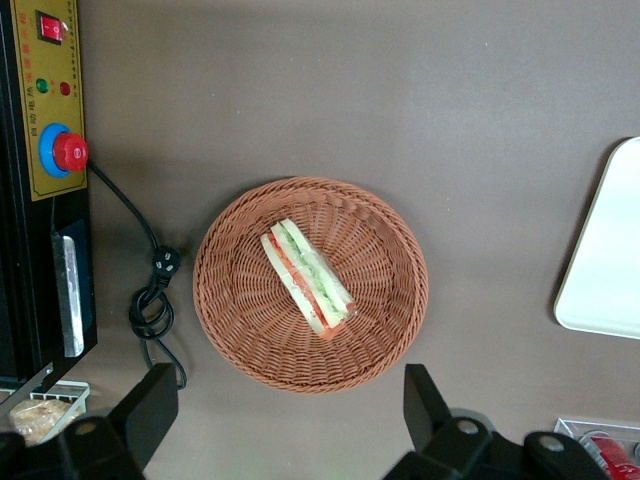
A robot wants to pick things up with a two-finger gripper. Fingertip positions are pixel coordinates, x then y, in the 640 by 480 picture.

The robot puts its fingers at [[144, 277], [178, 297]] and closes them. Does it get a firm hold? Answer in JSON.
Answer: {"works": true}

